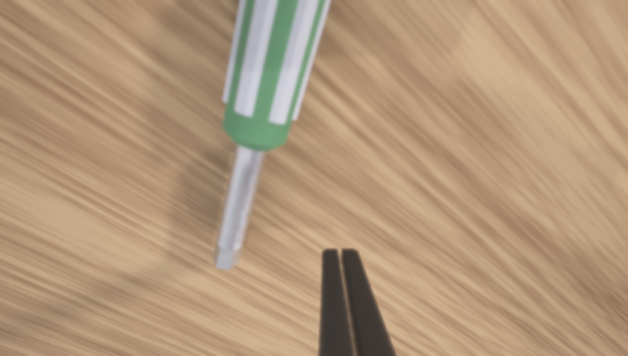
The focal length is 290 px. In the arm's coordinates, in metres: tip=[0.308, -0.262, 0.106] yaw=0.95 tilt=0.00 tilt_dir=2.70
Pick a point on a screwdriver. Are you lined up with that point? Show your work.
Screwdriver: pixel (262, 100)
Spot straight below the gripper: (332, 208)
Gap right in the picture ≈ -0.021 m
Gap up in the picture ≈ 0.043 m
Picture right, in the arm's axes = (cos(yaw), sin(yaw)) = (cos(0.95), sin(0.95)) = (0.582, 0.813)
Picture up, in the arm's axes = (-sin(yaw), cos(yaw)) = (-0.813, 0.582)
Move = gap right · picture right + gap up · picture up = -0.021 · (0.582, 0.813) + 0.043 · (-0.813, 0.582) = (-0.047, 0.008) m
New position = tip + move = (0.308, -0.262) + (-0.047, 0.008) = (0.261, -0.254) m
Distance to move = √((-0.047)² + 0.008²) = 0.048 m
Lined up (within 0.02 m)? 0.048 ≥ 0.02, so no
